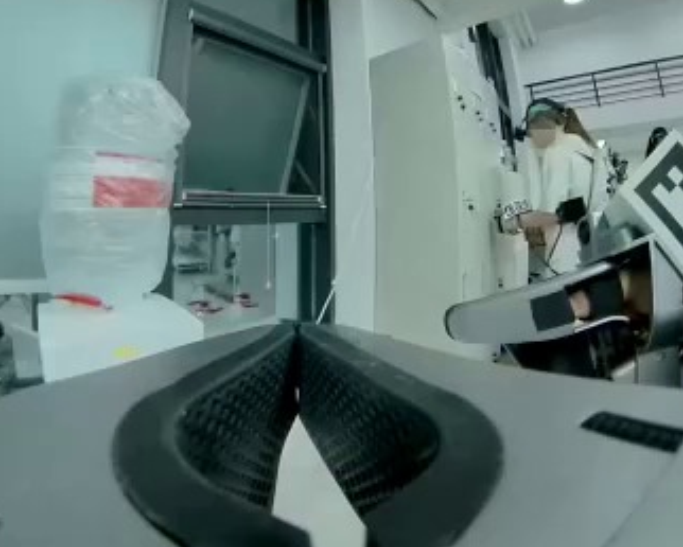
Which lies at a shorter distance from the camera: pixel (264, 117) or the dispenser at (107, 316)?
The dispenser at (107, 316) is nearer.
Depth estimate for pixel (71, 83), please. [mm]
445 millimeters from the camera.
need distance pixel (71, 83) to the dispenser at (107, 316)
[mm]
roughly 513 millimeters
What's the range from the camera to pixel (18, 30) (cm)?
The depth is 60.6 centimeters.
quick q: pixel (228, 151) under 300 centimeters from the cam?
Yes.
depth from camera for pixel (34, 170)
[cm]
The camera is 86.4 centimeters from pixel (34, 170).
